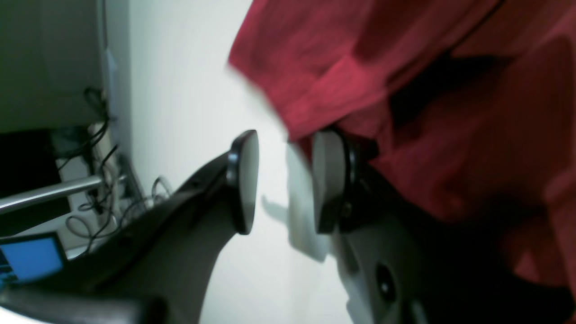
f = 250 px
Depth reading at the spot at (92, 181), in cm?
104.5

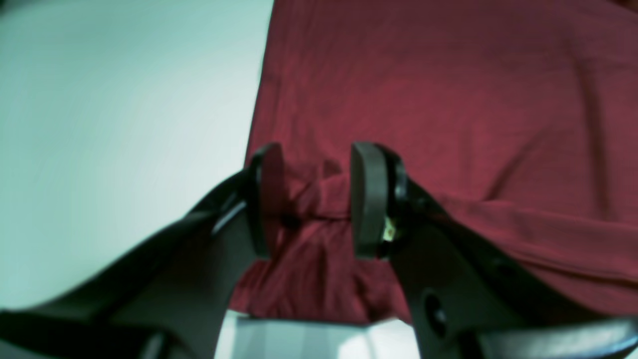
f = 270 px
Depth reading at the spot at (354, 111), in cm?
22.7

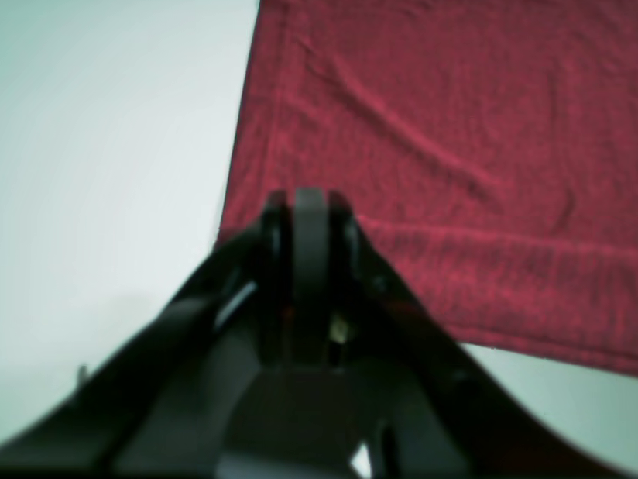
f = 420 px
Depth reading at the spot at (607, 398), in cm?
18.6

